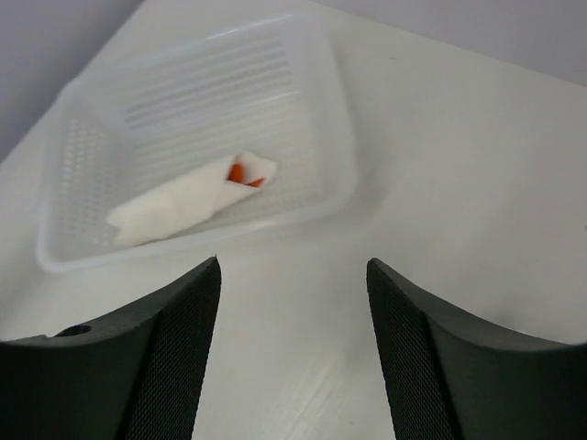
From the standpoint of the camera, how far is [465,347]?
2.53 inches

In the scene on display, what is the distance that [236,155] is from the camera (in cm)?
46.1

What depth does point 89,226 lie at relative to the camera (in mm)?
442

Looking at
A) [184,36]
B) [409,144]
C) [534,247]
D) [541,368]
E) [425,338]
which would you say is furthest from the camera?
[184,36]

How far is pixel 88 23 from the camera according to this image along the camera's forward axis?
0.644m

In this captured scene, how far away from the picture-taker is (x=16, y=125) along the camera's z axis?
62.8 centimetres

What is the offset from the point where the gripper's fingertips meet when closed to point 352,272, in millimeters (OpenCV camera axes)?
(62, 39, 249)

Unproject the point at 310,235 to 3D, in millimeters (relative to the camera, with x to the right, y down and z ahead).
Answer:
(15, 15, 425)

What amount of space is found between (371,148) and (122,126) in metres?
0.351

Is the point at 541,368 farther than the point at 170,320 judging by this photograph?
No

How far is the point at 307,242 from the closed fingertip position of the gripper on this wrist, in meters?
0.273

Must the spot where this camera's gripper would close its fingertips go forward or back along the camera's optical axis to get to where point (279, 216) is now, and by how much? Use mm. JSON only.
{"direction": "forward", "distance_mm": 182}

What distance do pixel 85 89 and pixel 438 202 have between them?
0.464 meters

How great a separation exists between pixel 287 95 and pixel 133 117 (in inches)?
8.73

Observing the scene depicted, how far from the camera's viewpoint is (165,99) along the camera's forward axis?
506 mm

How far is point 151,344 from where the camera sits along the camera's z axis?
0.080 meters

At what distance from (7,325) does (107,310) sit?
0.512 feet

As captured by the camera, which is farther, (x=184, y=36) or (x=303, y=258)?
(x=184, y=36)

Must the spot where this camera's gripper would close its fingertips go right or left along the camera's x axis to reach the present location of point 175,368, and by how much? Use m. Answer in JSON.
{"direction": "left", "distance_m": 0.032}

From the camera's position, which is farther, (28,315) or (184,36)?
(184,36)

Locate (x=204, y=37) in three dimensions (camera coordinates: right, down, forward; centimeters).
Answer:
(-11.4, -22.9, 43.8)

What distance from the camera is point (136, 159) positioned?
524 mm

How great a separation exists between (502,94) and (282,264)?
1.095ft

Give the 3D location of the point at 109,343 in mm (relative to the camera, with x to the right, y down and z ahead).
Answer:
(-33, 21, 63)

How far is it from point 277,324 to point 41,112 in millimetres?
600

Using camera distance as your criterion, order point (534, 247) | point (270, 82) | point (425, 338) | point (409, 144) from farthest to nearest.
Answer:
point (270, 82) → point (409, 144) → point (534, 247) → point (425, 338)

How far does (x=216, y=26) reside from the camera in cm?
58.2
